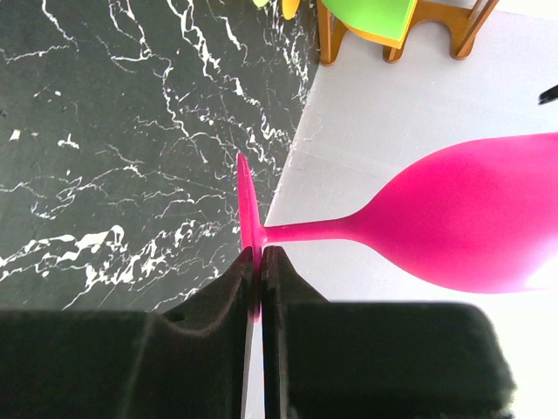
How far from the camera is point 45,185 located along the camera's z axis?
0.209 metres

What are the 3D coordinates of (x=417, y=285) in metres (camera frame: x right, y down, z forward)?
(0.298, 0.158, 0.741)

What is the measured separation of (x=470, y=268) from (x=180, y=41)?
0.272 m

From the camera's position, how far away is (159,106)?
28.6 cm

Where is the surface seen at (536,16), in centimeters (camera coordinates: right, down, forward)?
(53.1, -40.6, 70.3)

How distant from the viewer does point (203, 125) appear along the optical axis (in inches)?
14.48

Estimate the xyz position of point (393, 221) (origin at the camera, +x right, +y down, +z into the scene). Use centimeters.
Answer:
(5.1, 0.4, 15.5)

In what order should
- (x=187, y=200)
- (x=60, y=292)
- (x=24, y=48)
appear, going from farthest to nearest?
(x=187, y=200)
(x=60, y=292)
(x=24, y=48)

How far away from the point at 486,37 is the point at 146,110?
76.7 centimetres

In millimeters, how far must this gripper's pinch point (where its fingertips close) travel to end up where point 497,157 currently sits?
114

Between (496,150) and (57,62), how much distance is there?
0.234m

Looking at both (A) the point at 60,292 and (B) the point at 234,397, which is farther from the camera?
(A) the point at 60,292

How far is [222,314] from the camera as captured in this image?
0.074m

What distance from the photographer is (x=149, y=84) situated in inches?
10.53

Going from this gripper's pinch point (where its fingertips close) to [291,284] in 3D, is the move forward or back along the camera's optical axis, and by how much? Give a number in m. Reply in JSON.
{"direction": "back", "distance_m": 0.052}

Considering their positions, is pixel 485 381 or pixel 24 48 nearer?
pixel 485 381

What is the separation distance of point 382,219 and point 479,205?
40 millimetres

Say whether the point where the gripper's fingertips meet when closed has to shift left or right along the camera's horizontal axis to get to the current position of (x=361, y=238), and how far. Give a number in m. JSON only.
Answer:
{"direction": "right", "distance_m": 0.047}

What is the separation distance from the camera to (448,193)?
5.89 inches

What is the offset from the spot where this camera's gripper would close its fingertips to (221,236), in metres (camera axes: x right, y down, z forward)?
(-0.082, 0.021, 0.381)

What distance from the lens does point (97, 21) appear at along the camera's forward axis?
0.206m

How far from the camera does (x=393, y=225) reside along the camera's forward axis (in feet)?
0.507

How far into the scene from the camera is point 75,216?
240mm

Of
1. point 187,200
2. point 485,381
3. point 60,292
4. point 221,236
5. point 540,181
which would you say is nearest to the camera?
point 485,381

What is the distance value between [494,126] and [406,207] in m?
0.715

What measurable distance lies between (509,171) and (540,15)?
803 millimetres

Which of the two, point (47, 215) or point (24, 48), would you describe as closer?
point (24, 48)
